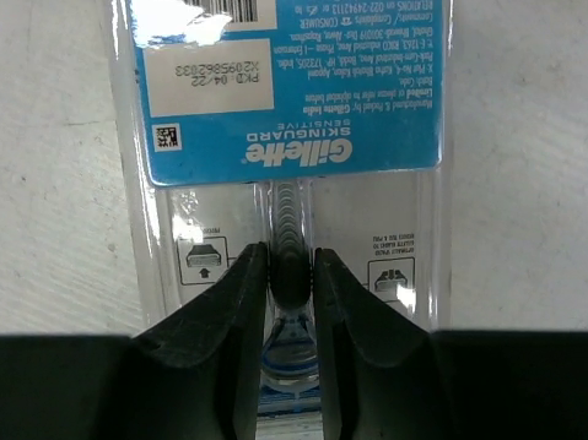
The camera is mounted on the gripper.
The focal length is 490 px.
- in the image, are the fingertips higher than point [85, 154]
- No.
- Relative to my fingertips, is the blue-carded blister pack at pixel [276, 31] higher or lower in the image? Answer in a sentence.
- In the image, the blue-carded blister pack at pixel [276, 31] appears higher than the fingertips.
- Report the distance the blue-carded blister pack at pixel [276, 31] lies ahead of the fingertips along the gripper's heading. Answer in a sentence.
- The forward offset of the blue-carded blister pack at pixel [276, 31] from the gripper's fingertips along the gripper's pointing direction is 25 millimetres.
